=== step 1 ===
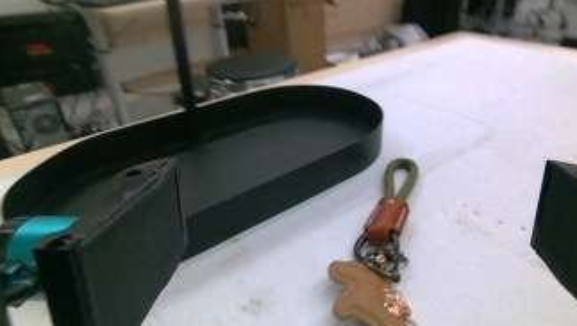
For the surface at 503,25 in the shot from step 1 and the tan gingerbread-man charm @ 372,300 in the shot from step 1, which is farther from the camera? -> The surface at 503,25 in the shot from step 1.
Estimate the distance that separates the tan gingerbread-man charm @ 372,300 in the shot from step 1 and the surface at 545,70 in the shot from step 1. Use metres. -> 0.49 m.
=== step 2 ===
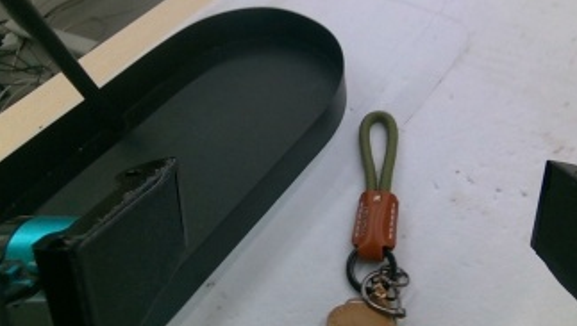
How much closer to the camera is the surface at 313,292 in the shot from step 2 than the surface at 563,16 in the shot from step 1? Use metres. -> 3.22 m.
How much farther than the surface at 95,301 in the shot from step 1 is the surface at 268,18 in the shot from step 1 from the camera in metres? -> 2.15 m.
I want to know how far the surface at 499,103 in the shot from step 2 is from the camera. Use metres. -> 0.25 m.
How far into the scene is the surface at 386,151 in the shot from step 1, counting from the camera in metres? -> 0.34 m.
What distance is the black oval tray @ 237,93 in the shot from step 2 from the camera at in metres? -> 0.30 m.
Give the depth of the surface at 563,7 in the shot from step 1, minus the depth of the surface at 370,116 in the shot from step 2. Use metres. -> 3.31 m.
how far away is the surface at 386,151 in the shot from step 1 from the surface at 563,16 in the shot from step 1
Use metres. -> 4.22 m.
